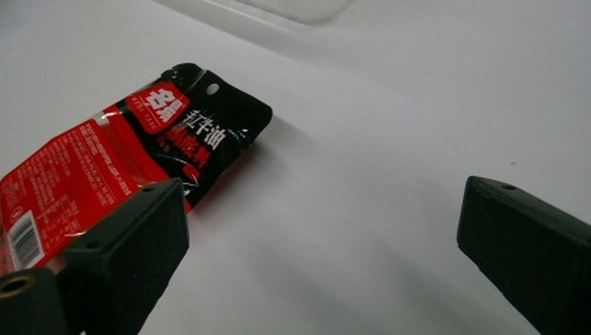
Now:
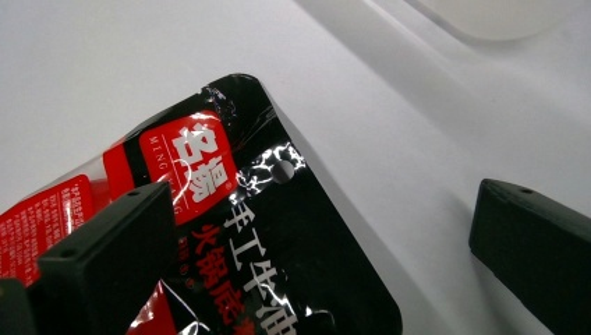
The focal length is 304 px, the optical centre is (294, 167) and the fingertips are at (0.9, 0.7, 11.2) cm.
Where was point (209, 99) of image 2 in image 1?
[167, 77]
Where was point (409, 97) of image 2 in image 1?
[281, 53]
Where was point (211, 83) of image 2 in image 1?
[165, 70]
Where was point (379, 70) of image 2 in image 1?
[264, 45]
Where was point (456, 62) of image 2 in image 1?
[303, 33]
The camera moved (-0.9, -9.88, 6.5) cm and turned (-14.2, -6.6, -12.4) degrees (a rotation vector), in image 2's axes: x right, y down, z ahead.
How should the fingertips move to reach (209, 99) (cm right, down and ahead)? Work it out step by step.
Match in image 1: (167, 77)
Lens distortion: small
Without the rotation = (167, 77) rotated by (14.2, 6.6, 12.4) degrees = (226, -32)
Disparity in y = -32 - 99 = -131 px
Pixels from centre = -32 - 167 = -199 px
Depth = (focal length * move down - pixels from centre * move ahead) / disparity = (304 * (-9.88) - (-199) * 6.5) / (-131) = (-3003.52 - (-1293.5)) / (-131) = -1710.02 / (-131) = 13.1 cm
Right of the camera = (x - centre x) * depth / focal length = (209 - 294) * 13.1 / 304 = -3.7 cm
Down from the camera = (y - centre y) * depth / focal length = (99 - 167) * 13.1 / 304 = -2.9 cm
Offset = (right, down, depth) - fingertips = (-3.7, -2.9, 13.1) - (0.9, 0.7, 11.2) = (-4.6, -3.6, 1.9) cm
Would closing now pinch that exact spot? no
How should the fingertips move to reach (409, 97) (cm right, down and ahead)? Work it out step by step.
Match in image 1: (281, 53)
Lens distortion: small
Without the rotation = (281, 53) rotated by (14.2, 6.6, 12.4) degrees = (354, -41)
Disparity in y = -41 - 97 = -138 px
Pixels from centre = -41 - 167 = -208 px
Depth = (focal length * move down - pixels from centre * move ahead) / disparity = (304 * (-9.88) - (-208) * 6.5) / (-138) = (-3003.52 - (-1352)) / (-138) = -1651.52 / (-138) = 12.0 cm
Right of the camera = (x - centre x) * depth / focal length = (409 - 294) * 12.0 / 304 = 4.5 cm
Down from the camera = (y - centre y) * depth / focal length = (97 - 167) * 12.0 / 304 = -2.8 cm
Offset = (right, down, depth) - fingertips = (4.5, -2.8, 12.0) - (0.9, 0.7, 11.2) = (3.6, -3.5, 0.8) cm
Would closing now pinch that exact spot? no
